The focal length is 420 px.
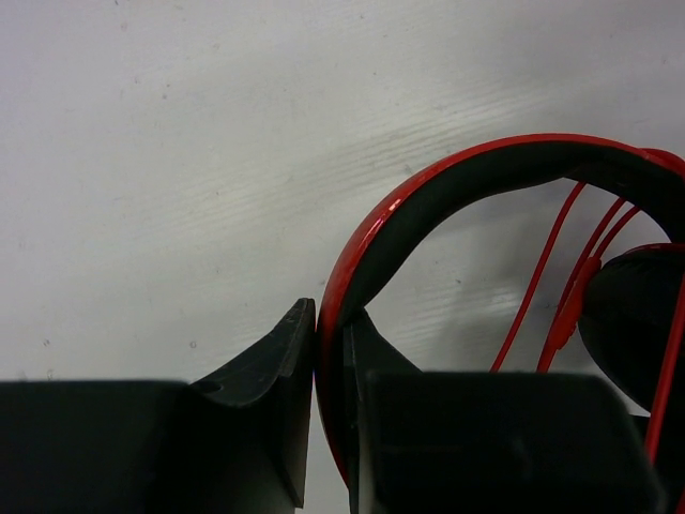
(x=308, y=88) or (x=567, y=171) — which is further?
(x=308, y=88)

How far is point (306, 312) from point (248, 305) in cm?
12.0

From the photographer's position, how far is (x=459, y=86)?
0.224 metres

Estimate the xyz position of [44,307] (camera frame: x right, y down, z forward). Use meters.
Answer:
(-0.183, 0.028, 0.252)

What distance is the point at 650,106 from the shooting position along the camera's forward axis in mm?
218

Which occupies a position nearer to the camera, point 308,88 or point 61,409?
point 61,409

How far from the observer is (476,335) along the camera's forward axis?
0.770ft

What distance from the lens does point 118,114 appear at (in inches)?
9.38

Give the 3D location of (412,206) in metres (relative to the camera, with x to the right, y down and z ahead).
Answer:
(0.020, -0.017, 0.127)

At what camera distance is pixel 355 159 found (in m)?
0.231

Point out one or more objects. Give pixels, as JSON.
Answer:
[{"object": "cable", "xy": [571, 305]}]

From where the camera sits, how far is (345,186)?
233 mm

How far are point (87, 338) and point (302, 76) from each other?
201 mm

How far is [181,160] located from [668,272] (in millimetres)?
235

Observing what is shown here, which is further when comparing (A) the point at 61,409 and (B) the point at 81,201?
(B) the point at 81,201

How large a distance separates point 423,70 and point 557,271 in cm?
13.2

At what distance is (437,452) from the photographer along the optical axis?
0.101ft

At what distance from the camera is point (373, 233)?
0.125m
